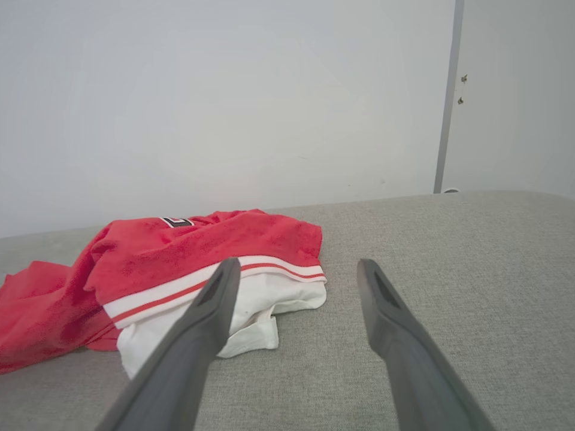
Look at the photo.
Work out how far the pale wall at pixel (x=182, y=90) is from the camera's viewpoint. Answer: 0.491 meters.
Which lies at the greater depth: the spot at (x=485, y=221) or the spot at (x=281, y=348)? Answer: The spot at (x=485, y=221).
Between the spot at (x=332, y=136) and the white sleeve at pixel (x=248, y=305), which is at greater depth? Answer: The spot at (x=332, y=136).
What is the distance between the camera and the grey vertical strip at pixel (x=448, y=96)? Answer: 0.481 meters.
